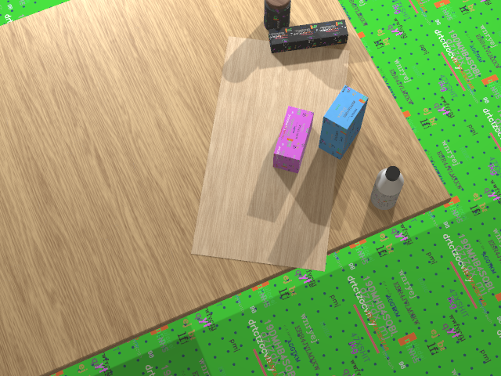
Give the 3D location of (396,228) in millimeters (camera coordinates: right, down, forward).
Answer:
(467, 129, 2832)

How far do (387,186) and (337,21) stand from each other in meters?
0.477

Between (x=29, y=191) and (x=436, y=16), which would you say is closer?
(x=29, y=191)

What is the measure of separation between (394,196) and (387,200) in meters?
0.026

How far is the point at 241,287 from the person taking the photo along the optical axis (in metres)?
1.935

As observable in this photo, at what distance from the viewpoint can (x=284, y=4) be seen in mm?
2070

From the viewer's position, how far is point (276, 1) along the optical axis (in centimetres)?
207.3

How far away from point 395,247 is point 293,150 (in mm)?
947

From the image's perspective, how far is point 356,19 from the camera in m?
3.128

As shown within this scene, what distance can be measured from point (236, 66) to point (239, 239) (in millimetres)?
442

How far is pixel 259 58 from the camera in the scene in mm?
2151

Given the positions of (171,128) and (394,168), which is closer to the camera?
(394,168)

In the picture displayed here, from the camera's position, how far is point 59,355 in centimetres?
188.0

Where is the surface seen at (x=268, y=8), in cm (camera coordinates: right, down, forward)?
(4.3, -42.4, 208.7)

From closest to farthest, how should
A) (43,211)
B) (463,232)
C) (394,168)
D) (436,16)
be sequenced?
(394,168), (43,211), (463,232), (436,16)

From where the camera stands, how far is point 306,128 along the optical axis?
1.997 m

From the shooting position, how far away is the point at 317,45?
2155mm
